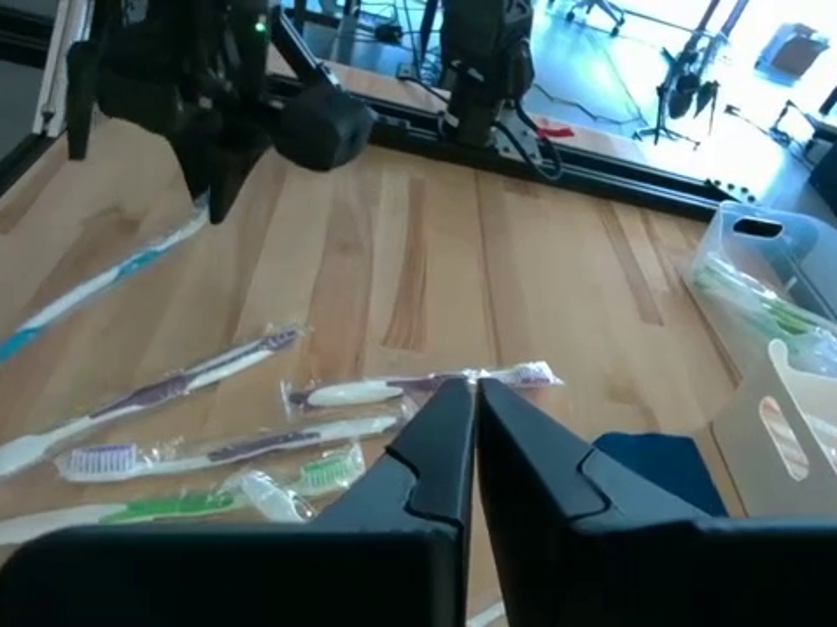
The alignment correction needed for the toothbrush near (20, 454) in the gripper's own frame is 21 centimetres left and 11 centimetres down.
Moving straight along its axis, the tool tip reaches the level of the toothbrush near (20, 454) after 14 centimetres.
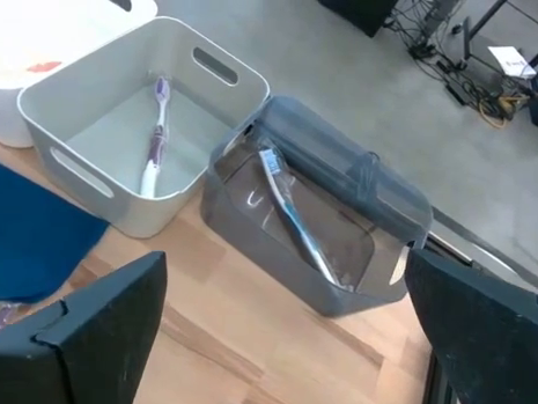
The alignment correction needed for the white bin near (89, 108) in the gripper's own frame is 17 centimetres left and 2 centimetres up.
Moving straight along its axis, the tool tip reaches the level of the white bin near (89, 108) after 27 centimetres.
